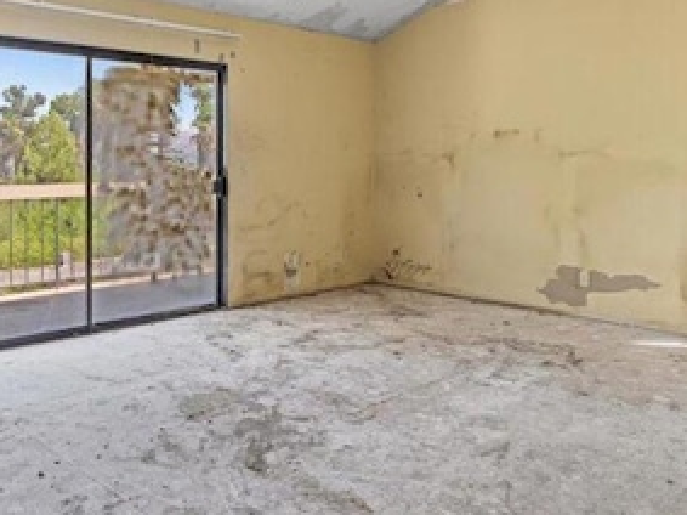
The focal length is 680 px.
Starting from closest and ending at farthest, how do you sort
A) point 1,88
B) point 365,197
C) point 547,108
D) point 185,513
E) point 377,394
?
point 185,513, point 377,394, point 1,88, point 547,108, point 365,197

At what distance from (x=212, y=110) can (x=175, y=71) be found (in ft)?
1.42

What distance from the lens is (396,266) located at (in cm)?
642

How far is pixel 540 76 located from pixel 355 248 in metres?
2.26

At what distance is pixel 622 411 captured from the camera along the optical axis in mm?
3376

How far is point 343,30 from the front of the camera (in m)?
5.83

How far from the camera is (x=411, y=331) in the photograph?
478cm

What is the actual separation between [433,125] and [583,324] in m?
2.05

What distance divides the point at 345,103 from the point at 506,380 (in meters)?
3.21

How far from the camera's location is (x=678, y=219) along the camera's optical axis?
4.73 meters

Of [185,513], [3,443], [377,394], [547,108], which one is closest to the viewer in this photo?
[185,513]

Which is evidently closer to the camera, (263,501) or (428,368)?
(263,501)

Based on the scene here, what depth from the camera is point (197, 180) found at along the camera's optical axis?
5248mm

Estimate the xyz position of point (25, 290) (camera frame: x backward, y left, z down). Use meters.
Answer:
(-5.33, 2.56, 0.25)

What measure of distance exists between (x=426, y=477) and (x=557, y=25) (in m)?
3.74

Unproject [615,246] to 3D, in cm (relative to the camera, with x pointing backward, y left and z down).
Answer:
(-502, -189, -11)

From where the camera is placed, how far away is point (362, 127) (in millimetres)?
6332

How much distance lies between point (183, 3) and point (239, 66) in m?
0.69

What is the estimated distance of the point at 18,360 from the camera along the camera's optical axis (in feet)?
12.7

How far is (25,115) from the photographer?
4663 mm

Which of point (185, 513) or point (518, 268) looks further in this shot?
point (518, 268)

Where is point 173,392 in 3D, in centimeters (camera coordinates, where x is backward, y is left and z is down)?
(-345, 86, 65)

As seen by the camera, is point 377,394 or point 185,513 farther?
point 377,394
